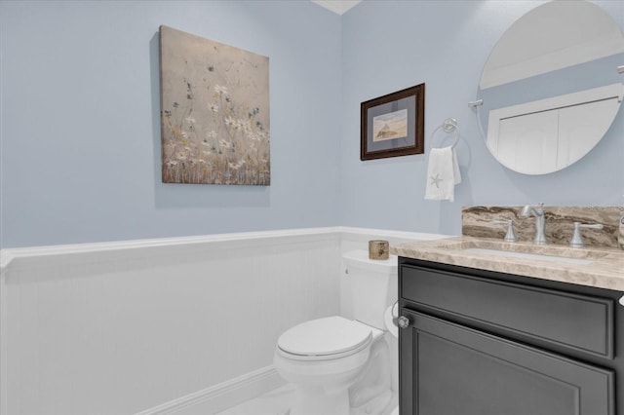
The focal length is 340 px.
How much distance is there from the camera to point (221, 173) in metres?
1.81

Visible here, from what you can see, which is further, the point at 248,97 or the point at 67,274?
the point at 248,97

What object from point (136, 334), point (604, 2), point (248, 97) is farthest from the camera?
point (248, 97)

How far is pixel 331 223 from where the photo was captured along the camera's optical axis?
2336mm

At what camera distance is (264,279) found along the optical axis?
6.54ft

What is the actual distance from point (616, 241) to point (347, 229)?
1372 mm

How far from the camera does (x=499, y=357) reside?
39.6 inches

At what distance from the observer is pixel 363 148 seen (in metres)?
2.18

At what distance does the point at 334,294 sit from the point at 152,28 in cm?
183

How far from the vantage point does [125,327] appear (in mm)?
1544

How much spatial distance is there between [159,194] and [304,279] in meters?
1.00

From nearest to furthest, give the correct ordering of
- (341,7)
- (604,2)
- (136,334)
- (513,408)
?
(513,408), (604,2), (136,334), (341,7)

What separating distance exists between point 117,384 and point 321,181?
1.53m

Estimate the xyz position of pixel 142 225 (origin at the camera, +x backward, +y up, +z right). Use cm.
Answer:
(-161, -8, -79)

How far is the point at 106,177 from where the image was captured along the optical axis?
1504 mm

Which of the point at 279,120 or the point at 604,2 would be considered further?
the point at 279,120

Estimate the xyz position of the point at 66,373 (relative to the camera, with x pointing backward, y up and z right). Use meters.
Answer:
(-1.40, -0.68, -1.00)

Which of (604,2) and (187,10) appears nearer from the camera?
(604,2)

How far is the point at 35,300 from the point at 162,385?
26.9 inches

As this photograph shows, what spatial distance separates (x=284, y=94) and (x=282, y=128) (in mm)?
201

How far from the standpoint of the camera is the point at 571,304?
2.84ft

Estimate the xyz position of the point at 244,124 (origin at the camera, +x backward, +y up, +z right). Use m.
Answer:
(-1.88, 0.46, -0.37)

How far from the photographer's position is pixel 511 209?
4.79ft
